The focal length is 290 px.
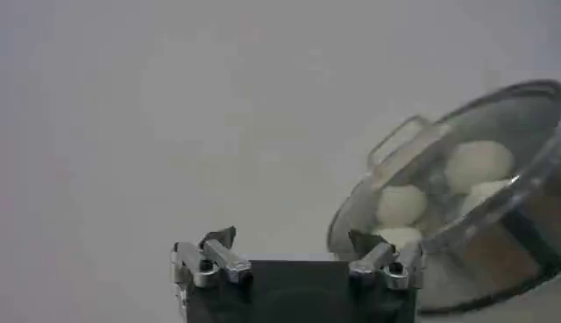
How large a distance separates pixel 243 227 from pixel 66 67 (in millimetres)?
522

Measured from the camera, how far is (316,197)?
0.669m

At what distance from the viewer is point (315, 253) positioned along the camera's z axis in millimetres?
668

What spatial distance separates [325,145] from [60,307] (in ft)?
2.352

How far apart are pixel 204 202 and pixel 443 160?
1.602ft

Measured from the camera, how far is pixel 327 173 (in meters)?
0.669

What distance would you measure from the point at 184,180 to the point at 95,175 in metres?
0.201

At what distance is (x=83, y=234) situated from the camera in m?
0.664

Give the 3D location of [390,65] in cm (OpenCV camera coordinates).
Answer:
(24.2, -20.8, 62.3)

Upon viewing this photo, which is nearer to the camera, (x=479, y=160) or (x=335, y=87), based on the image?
(x=479, y=160)

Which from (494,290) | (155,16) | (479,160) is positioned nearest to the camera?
(494,290)

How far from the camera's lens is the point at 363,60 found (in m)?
0.622

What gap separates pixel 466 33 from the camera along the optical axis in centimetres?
62.1

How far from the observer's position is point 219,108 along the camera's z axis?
0.632 metres

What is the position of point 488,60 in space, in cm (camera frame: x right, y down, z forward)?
(45.8, -22.2, 62.5)

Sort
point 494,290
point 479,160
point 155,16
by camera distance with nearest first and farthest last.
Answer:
point 494,290 < point 479,160 < point 155,16

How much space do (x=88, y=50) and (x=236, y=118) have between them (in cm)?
34.9

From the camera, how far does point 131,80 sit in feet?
2.066

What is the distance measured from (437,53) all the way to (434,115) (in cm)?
13.2

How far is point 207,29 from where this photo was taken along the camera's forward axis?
2.022 feet

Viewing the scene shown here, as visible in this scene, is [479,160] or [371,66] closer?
[479,160]

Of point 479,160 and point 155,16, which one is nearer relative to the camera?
point 479,160

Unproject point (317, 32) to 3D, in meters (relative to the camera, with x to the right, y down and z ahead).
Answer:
(0.084, -0.278, 0.618)
